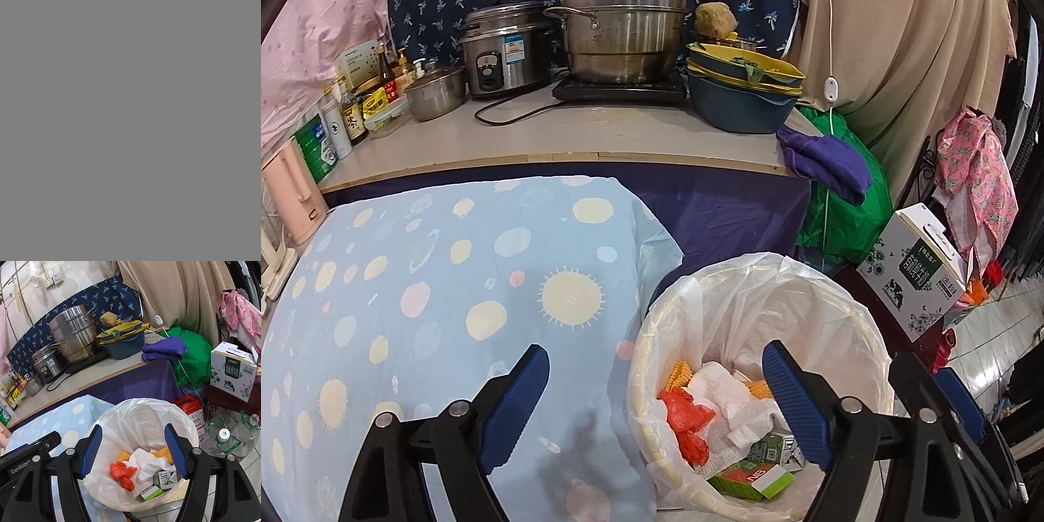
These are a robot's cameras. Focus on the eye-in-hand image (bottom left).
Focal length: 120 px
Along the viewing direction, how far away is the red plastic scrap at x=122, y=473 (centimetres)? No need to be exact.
28 cm
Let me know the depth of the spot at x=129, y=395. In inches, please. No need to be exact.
26 in
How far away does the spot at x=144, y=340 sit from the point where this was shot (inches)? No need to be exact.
22 in
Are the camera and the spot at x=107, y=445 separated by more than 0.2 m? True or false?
true
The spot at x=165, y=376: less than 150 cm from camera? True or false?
true
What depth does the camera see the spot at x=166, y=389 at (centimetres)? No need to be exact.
68 cm
